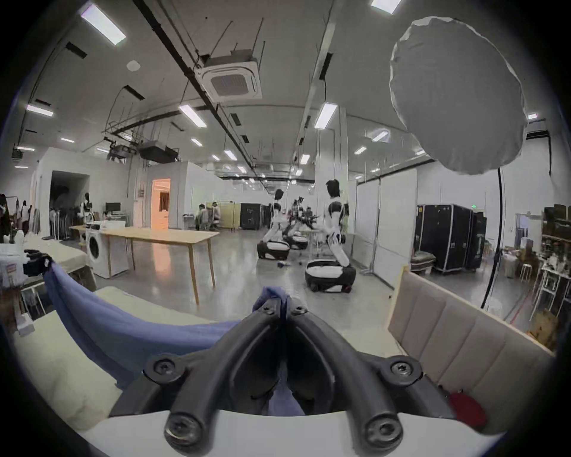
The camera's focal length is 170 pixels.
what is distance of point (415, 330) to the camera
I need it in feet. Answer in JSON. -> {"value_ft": 1.7}
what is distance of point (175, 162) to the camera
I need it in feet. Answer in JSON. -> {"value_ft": 19.5}
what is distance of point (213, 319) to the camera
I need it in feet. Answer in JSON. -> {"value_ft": 4.8}
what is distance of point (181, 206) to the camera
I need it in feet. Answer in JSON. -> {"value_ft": 20.0}
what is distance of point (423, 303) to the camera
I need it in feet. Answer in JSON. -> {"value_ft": 1.7}
